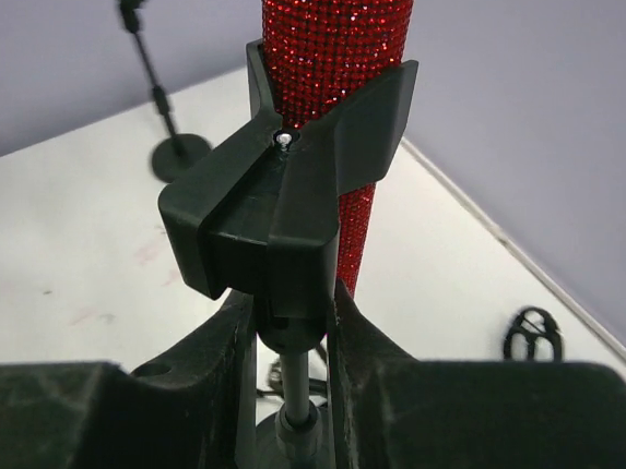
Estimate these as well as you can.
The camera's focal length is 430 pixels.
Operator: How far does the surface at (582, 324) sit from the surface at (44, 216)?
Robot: It's about 0.809 m.
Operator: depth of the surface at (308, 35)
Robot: 0.100 m.
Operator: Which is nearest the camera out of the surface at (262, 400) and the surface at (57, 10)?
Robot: The surface at (262, 400) is nearer.
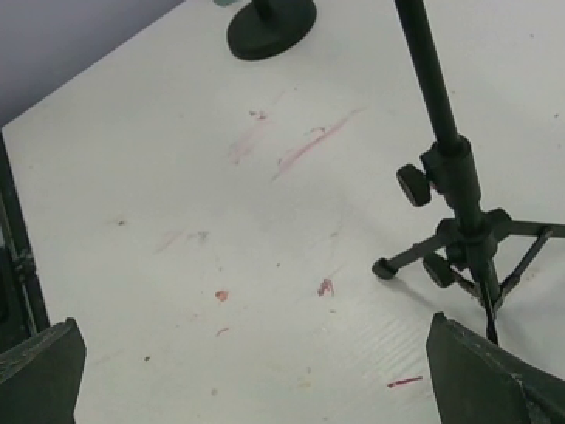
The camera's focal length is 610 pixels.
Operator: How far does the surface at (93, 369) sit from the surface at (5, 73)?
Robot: It's about 0.512 m.
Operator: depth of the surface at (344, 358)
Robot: 0.433 m.
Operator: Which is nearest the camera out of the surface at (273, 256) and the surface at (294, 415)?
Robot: The surface at (294, 415) is nearer.
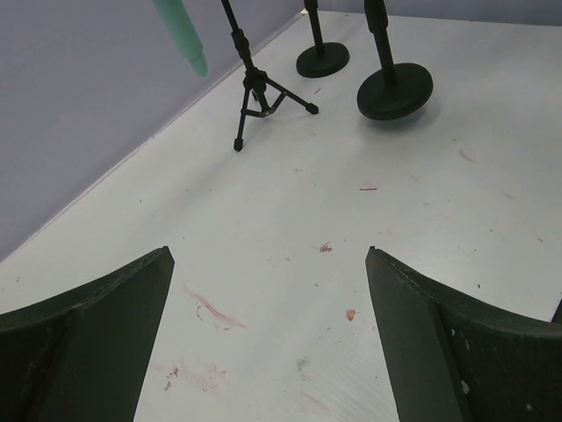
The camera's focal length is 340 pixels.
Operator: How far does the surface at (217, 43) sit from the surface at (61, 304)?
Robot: It's about 0.795 m.
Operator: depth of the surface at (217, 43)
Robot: 0.764 m.
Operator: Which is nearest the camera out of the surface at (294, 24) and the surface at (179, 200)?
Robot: The surface at (179, 200) is nearer.
